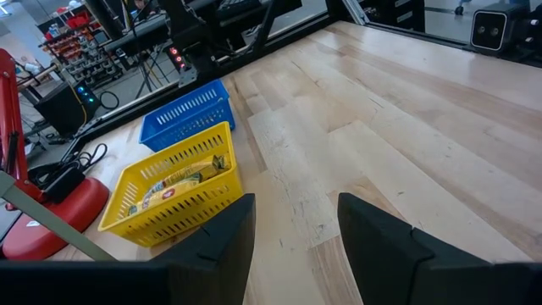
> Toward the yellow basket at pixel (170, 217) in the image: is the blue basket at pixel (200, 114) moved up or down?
down
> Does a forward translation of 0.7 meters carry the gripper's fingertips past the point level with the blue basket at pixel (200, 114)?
yes
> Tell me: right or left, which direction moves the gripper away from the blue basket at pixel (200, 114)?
right
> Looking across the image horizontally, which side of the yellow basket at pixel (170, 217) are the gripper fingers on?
right
